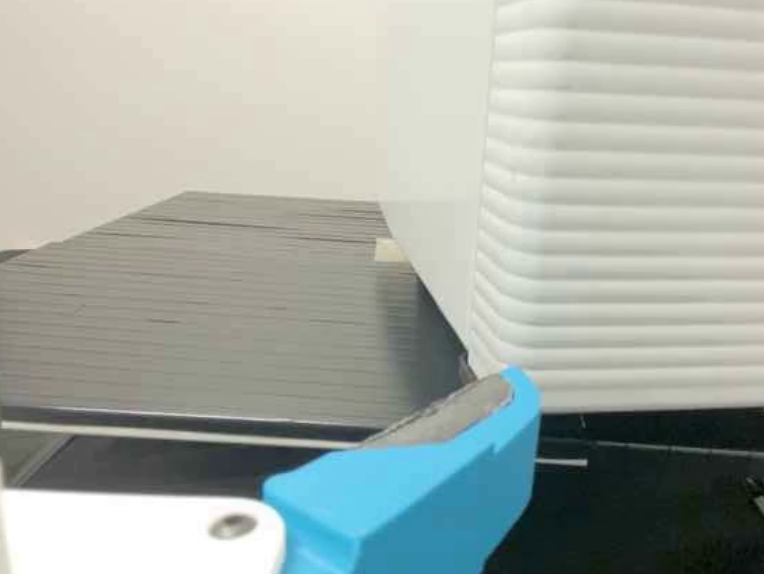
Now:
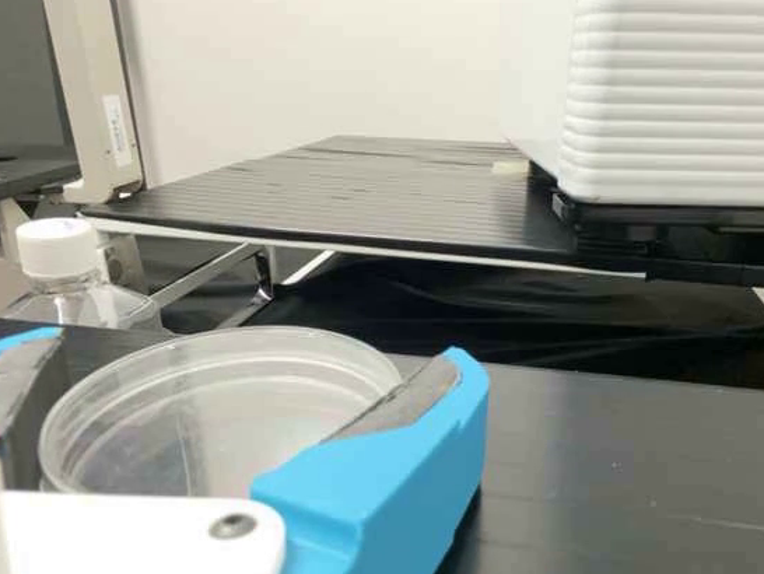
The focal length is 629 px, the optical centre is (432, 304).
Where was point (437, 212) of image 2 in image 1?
[304, 345]
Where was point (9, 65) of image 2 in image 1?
out of view
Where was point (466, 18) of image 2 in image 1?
[335, 61]
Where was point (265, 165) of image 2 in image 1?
[79, 255]
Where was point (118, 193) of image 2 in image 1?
out of view
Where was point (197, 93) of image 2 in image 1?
[15, 135]
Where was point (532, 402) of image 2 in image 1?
out of view
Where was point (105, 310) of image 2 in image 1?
out of view
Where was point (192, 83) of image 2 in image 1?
[8, 124]
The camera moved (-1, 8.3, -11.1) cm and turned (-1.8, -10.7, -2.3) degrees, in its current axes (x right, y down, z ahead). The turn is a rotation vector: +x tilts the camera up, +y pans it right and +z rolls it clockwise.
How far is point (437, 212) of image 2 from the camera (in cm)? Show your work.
Match in image 1: (304, 345)
Lens distortion: small
With the camera's turn undone = (304, 345) rotated by (1.8, 10.7, 2.3) degrees = (422, 322)
Shift in y = 322 − 212 = 110 px
Pixels from centre = 322 − 304 = 18 px
Depth = (focal length × move down − pixels from centre × move ahead) ÷ shift = (629 × 8.3 − 18 × (-11.1)) ÷ 110 = (5220.7 − (-199.8)) ÷ 110 = 5420.5 ÷ 110 = 49.3 cm
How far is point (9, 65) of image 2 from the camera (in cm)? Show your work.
Match in image 1: out of view, so can't triangulate
Depth by eye ≈ 121.0 cm
